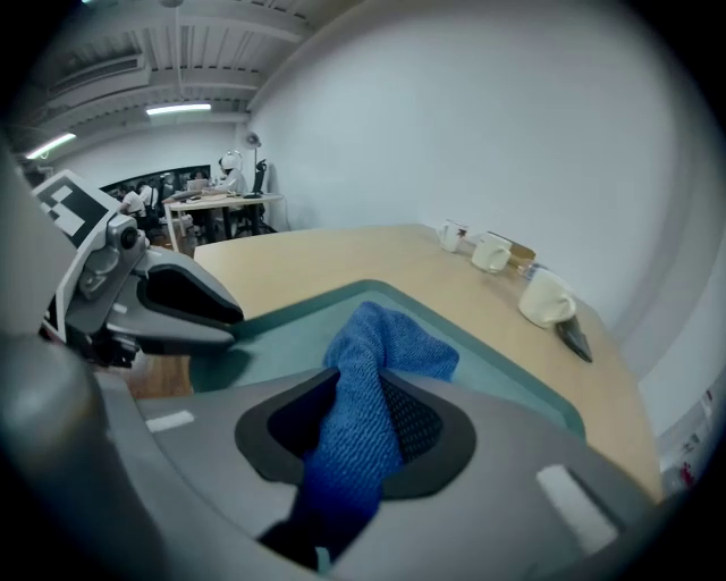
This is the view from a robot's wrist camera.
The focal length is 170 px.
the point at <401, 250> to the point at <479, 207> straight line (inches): 23
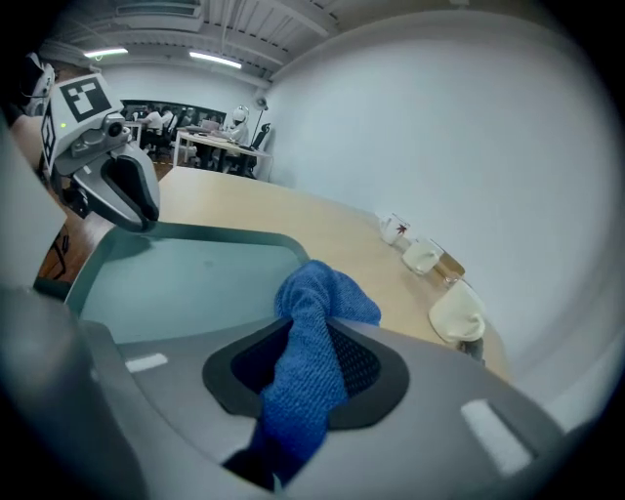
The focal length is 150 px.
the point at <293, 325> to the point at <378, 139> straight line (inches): 45
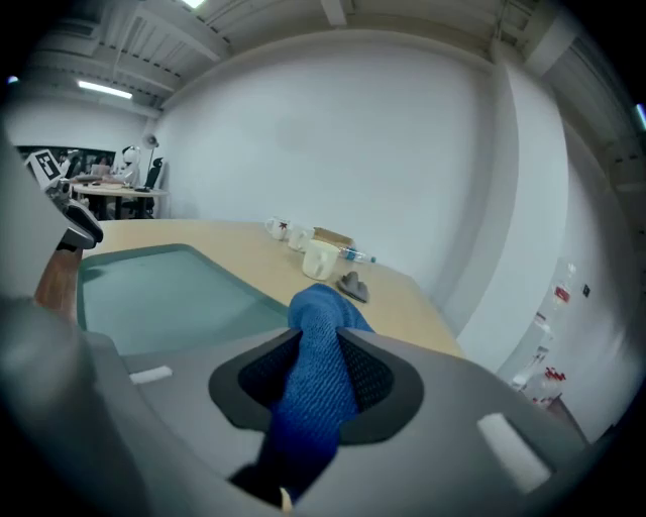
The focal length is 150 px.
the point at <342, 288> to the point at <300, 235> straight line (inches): 11
